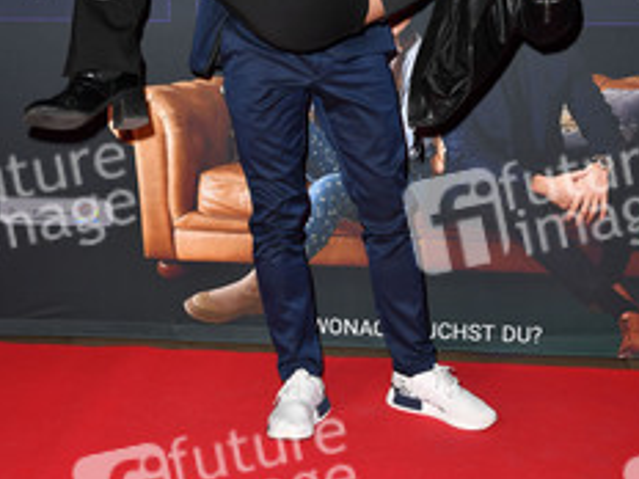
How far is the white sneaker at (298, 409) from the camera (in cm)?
283.0
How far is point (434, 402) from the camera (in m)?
2.821
